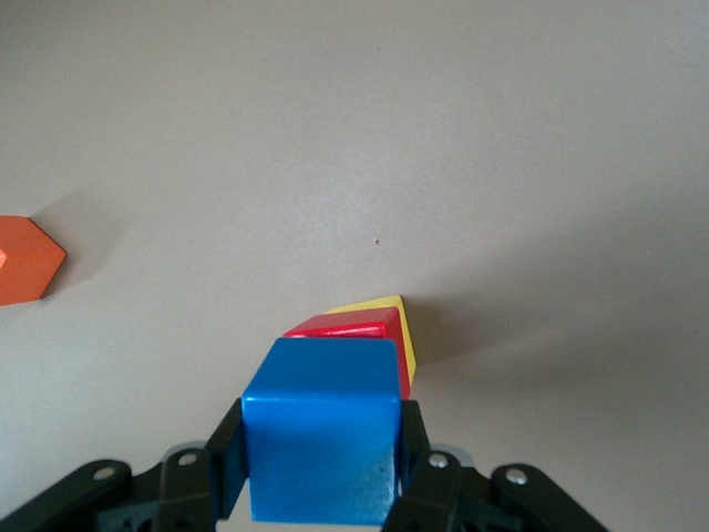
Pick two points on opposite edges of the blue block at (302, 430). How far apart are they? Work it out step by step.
Actual span ~ 5.0 cm
Endpoints: (244, 429), (398, 432)
Apparent span = sqrt((398 - 244)**2 + (432 - 429)**2) = 154 px
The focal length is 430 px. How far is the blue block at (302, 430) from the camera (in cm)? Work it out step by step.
Distance = focal length * actual span / apparent span = 430 * 5.0 / 154 = 14.0 cm
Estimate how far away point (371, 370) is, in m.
0.156
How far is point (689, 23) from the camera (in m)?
0.239
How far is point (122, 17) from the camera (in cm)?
31.5
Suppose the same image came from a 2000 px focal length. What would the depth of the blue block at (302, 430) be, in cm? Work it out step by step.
Distance = focal length * actual span / apparent span = 2000 * 5.0 / 154 = 64.9 cm
